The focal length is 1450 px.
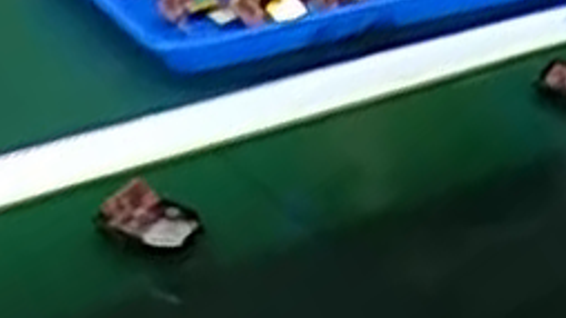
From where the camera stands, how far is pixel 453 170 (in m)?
1.46

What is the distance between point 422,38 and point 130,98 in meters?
0.18

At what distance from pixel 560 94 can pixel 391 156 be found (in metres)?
0.62

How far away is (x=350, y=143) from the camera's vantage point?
1.41 meters

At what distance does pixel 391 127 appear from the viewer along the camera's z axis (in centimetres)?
142.5

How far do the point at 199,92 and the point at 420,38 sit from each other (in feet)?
0.47

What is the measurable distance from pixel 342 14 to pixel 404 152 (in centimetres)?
57.0

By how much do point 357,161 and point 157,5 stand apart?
549mm

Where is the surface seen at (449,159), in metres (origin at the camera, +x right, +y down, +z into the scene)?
(0.168, 0.000, 1.456)

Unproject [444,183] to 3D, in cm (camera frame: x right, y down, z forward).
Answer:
(16.4, 2.5, 146.8)

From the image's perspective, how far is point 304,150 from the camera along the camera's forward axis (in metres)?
1.40

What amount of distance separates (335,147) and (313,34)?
54.3 cm

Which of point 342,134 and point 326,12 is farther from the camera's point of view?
point 342,134

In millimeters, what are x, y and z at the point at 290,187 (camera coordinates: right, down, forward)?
(8, 28, 1407)

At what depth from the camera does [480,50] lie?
0.89 metres

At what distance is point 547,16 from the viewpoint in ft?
2.96

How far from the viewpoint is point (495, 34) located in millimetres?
889

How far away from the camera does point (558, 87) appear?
0.83 meters

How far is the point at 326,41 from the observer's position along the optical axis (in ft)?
2.84

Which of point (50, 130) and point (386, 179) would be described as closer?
point (50, 130)
